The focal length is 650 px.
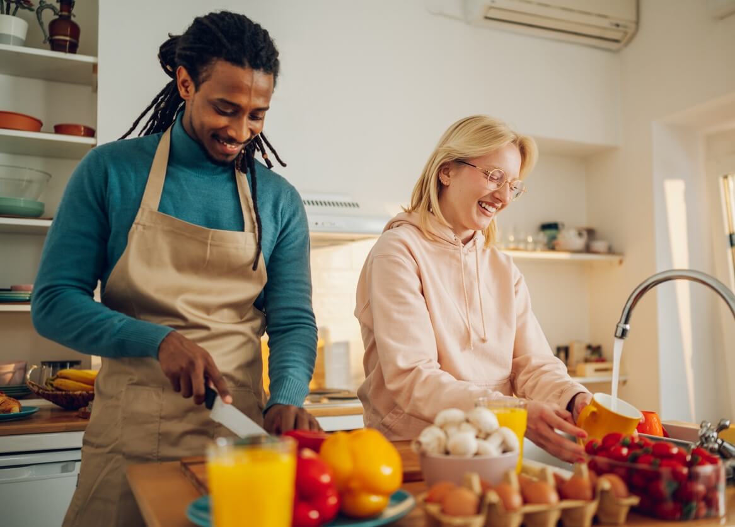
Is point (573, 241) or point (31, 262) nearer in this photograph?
point (31, 262)

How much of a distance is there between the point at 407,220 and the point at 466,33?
7.65 ft

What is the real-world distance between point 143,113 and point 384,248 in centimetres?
71

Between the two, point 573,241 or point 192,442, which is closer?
point 192,442

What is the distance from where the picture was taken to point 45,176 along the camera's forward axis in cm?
270

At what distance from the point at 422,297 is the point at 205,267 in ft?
1.53

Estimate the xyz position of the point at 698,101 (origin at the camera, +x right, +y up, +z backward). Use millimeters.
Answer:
(1692, 825, -3316)

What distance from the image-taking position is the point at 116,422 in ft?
3.95

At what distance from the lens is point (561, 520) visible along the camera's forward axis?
0.80 metres

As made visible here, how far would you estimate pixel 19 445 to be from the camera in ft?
7.01

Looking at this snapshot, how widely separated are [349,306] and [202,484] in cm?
244

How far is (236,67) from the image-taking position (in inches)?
46.5

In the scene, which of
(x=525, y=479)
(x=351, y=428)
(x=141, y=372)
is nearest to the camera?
(x=525, y=479)

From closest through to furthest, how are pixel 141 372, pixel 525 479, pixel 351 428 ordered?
pixel 525 479 < pixel 141 372 < pixel 351 428

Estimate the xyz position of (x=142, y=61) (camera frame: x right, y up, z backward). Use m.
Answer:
(-0.98, 0.88, -2.83)

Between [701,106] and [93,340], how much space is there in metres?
3.24

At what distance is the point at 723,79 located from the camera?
125 inches

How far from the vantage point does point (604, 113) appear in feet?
12.5

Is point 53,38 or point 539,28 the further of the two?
point 539,28

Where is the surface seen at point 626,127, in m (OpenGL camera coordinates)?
(1.52, 0.80, -3.80)

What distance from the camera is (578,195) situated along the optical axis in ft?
13.4

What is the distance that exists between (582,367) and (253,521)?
10.7 ft

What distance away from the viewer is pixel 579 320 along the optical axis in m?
4.02
